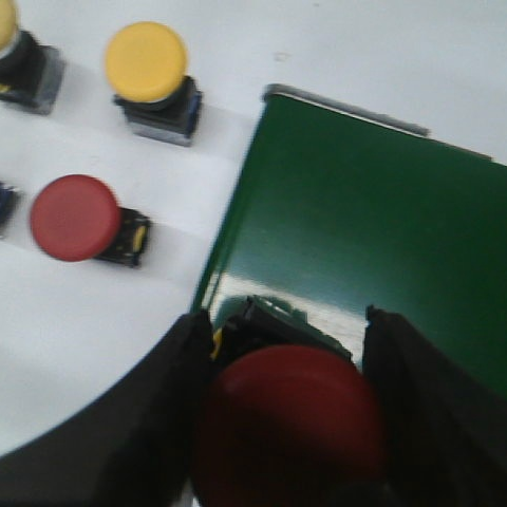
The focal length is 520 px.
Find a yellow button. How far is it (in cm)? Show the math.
Pixel: (145, 58)
Edge pixels: (105, 62), (186, 62)
Span in pixels = 186 - 105 = 81 px
Physical span ≈ 3.7 cm
Distance = focal length * physical span / span in pixels = 520 * 3.7 / 81 = 23.8 cm
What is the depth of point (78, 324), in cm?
29.0
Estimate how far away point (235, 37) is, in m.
0.32
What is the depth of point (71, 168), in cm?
30.4
